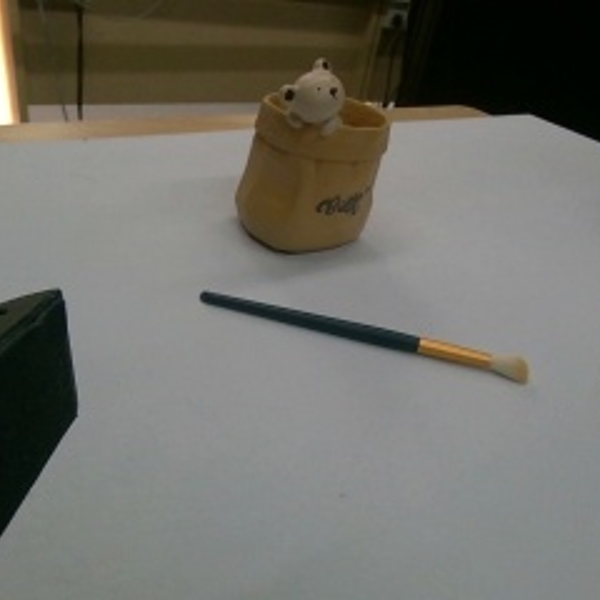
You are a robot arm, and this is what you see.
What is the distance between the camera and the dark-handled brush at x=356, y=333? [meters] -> 0.265 m.
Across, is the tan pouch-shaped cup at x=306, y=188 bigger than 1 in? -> Yes.
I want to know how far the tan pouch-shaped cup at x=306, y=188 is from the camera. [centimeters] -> I'd estimate 29.9 cm.
